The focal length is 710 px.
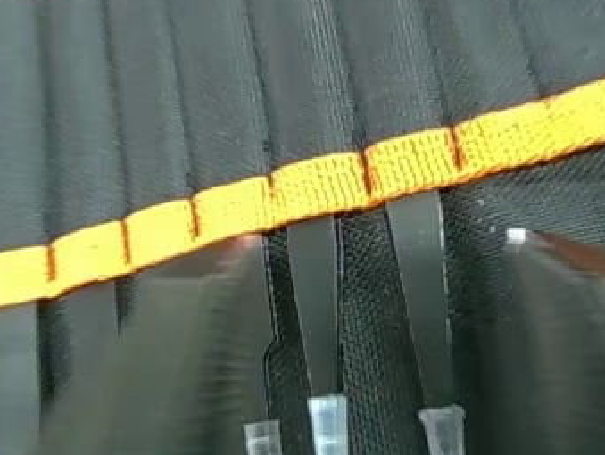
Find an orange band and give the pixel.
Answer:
(470, 138)

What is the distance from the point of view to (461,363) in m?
0.100

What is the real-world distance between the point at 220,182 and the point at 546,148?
0.053 meters

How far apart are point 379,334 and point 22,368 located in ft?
0.200

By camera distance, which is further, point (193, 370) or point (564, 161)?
point (564, 161)

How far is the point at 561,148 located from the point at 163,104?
0.069 m

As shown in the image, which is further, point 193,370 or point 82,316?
point 82,316

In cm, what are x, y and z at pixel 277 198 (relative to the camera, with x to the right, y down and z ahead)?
(-0.4, -0.5, 11.6)

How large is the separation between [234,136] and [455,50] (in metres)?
0.040

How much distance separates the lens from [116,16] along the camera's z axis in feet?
0.444

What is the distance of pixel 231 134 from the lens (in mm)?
121

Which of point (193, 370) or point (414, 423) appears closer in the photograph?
point (193, 370)

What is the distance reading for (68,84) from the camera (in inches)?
5.29

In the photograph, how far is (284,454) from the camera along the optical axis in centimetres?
11.1

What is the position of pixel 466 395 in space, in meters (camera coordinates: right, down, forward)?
(0.023, 0.023, 0.099)

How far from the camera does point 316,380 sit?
0.111 m

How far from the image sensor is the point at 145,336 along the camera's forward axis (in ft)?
0.230

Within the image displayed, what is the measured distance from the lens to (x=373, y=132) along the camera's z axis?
114 millimetres
